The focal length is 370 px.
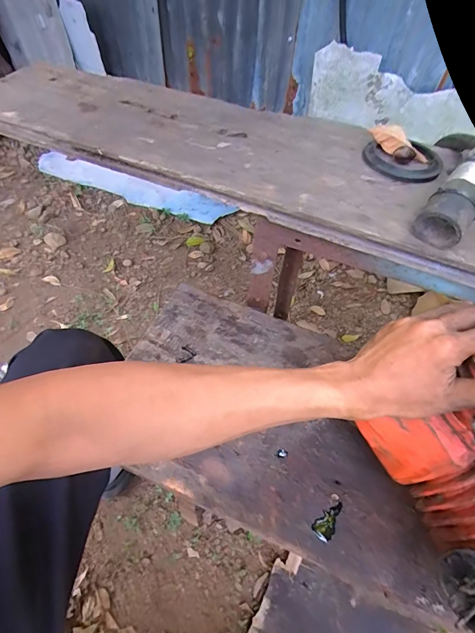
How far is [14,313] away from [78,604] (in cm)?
76.8

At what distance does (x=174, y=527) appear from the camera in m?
0.78

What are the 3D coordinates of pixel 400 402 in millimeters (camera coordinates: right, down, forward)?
(135, 72, 305)

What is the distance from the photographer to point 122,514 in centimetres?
79.0

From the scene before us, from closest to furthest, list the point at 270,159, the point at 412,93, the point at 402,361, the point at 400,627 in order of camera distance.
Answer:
1. the point at 402,361
2. the point at 270,159
3. the point at 400,627
4. the point at 412,93

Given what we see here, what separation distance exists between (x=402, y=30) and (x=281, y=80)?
46.7 cm

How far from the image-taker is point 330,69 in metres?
1.28

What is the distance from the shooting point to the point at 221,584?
2.408 ft

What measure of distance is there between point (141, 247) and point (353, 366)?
1.12 metres

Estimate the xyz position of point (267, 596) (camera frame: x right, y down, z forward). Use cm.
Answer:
(5.7, 53.5, 70.2)

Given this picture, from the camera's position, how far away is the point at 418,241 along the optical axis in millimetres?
414

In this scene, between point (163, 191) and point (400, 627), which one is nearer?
point (400, 627)

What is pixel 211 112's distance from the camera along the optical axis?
1.916ft

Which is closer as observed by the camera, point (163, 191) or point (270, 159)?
point (270, 159)

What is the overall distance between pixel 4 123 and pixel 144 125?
20.1 cm

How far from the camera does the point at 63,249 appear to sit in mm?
1245

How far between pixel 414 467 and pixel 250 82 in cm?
159.2

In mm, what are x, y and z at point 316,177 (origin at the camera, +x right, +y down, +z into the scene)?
(104, -183, 483)

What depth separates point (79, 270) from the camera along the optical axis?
1.20 meters

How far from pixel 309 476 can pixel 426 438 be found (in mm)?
152

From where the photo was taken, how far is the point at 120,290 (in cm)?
118.8

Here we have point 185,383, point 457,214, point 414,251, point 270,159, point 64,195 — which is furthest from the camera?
point 64,195
